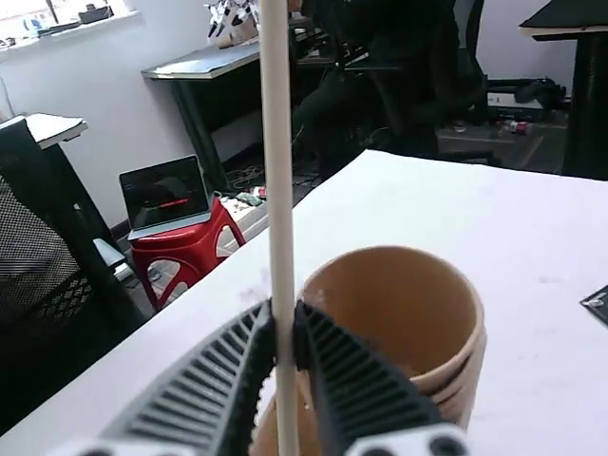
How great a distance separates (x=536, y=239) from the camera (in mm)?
424

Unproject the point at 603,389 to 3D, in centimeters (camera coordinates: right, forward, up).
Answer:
(21.9, 30.6, -11.8)

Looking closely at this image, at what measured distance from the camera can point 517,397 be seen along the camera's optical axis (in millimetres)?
310

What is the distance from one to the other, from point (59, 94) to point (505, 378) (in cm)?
187.1

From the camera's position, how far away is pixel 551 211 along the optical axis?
453 mm

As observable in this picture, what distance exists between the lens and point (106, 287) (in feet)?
2.241

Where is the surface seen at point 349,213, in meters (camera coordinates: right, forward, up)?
(0.065, 0.525, 0.013)

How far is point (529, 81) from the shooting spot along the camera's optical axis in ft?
7.013

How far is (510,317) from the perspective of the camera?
0.361m

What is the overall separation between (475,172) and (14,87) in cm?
170.4

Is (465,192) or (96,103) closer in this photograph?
(465,192)

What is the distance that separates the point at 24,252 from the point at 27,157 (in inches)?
5.23

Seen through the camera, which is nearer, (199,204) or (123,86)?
(199,204)

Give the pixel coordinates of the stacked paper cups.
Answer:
(404, 308)

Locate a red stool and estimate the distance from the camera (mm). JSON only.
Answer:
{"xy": [185, 249], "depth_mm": 1055}

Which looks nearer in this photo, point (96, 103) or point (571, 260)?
point (571, 260)

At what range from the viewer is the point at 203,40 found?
212.4 cm

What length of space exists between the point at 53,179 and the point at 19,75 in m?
1.282

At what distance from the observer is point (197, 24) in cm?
207.9
